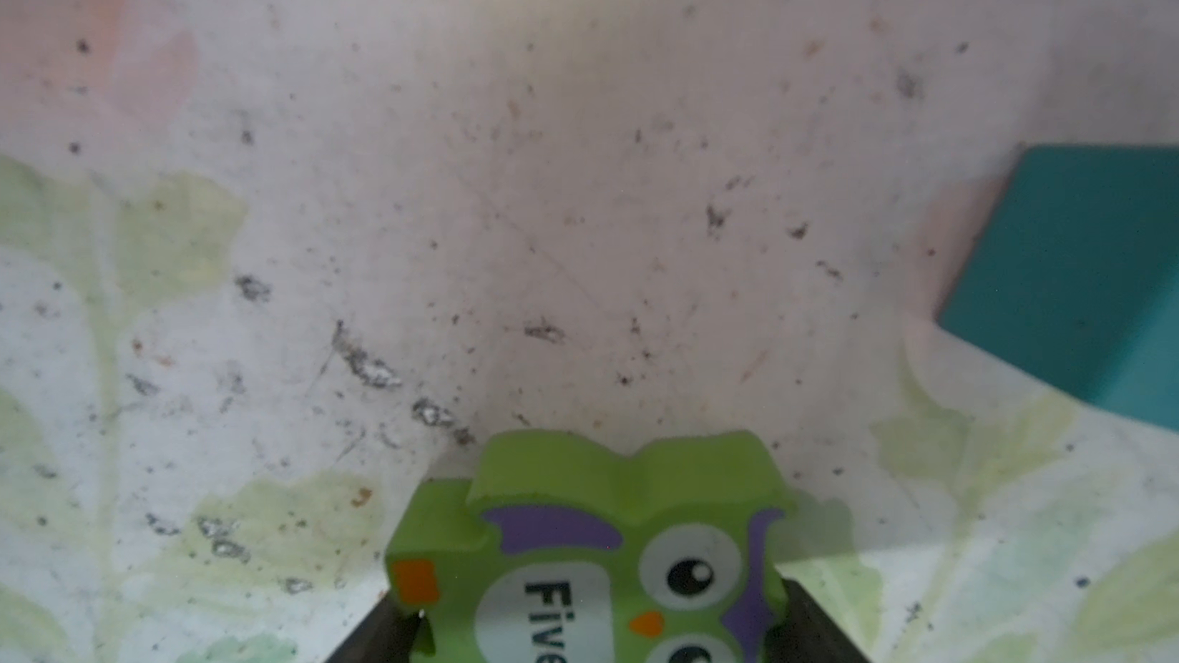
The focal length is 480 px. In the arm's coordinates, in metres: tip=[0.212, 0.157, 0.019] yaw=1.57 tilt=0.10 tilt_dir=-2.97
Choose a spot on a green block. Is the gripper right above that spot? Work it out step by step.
Green block: pixel (1124, 286)
Where the gripper would land: (588, 608)
Error right in the image ~ 0.069 m
Error up in the image ~ 0.064 m
Image right, in the arm's axes = (cos(yaw), sin(yaw)) = (cos(1.57), sin(1.57)) = (0.001, 1.000)
Image up, in the arm's axes = (-sin(yaw), cos(yaw)) = (-1.000, 0.001)
Move = error right * image right + error up * image up = 0.069 * (0.001, 1.000) + 0.064 * (-1.000, 0.001) = (-0.064, 0.069) m
Target = tip + move = (0.212, 0.157) + (-0.064, 0.069) = (0.148, 0.226) m
Length of the move = sqrt((-0.064)**2 + 0.069**2) = 0.094 m
Lined up (within 0.02 m)? 0.094 >= 0.02, so no
